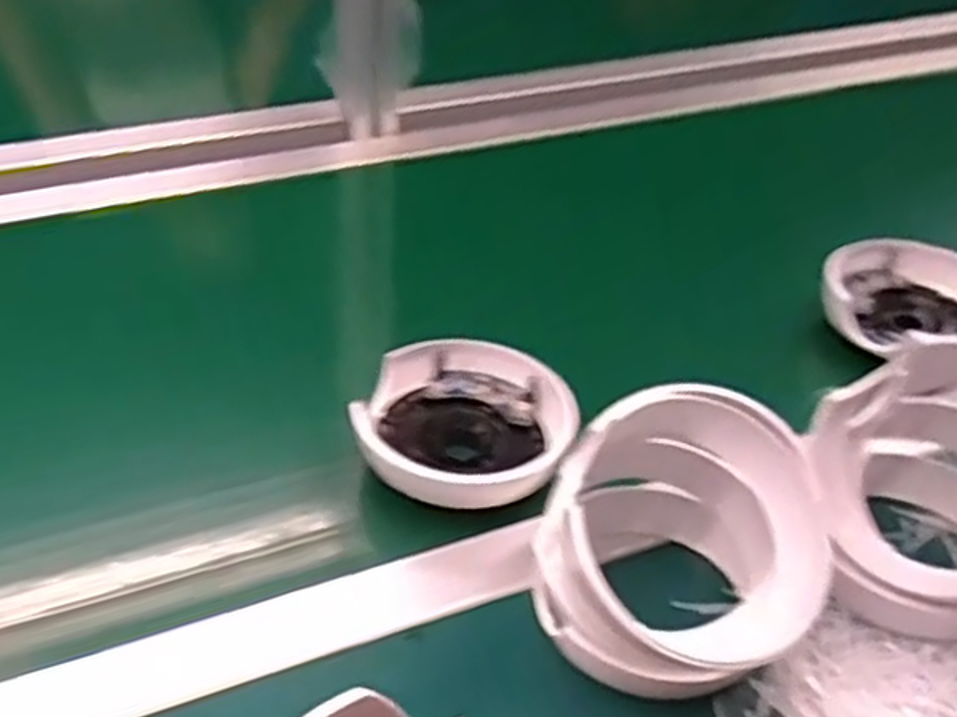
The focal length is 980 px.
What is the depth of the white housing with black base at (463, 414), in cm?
54.8
